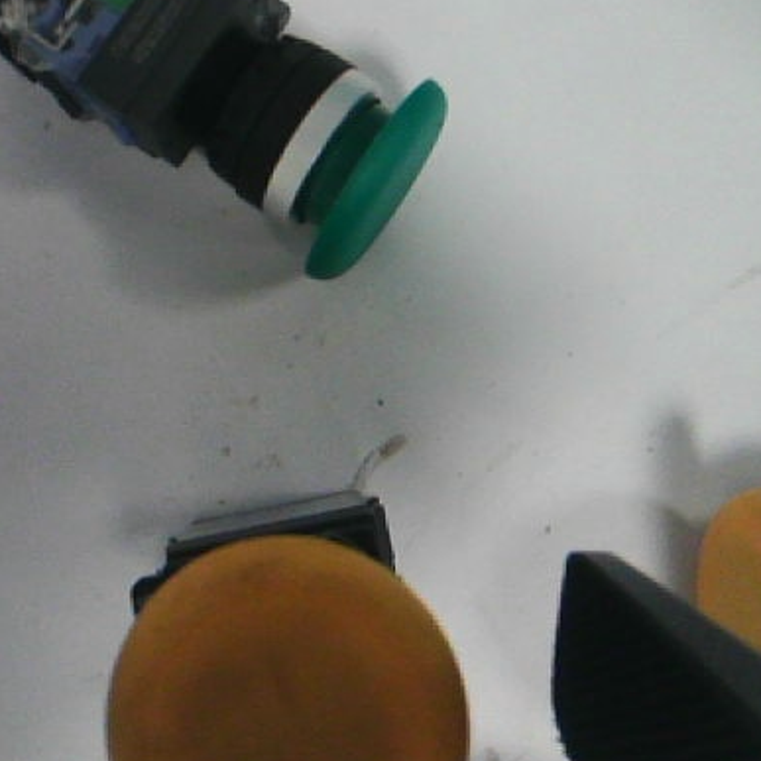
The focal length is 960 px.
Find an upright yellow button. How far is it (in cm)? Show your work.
Position in the image: (284, 685)
Edge pixels: (113, 677), (463, 677)
Apparent size = 463 - 113 = 350 px
Actual size ≈ 3.9 cm
Distance = focal length × actual size / apparent size = 960 × 3.9 / 350 = 10.7 cm
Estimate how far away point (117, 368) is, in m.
0.19
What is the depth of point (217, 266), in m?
0.19
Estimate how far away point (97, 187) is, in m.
0.19
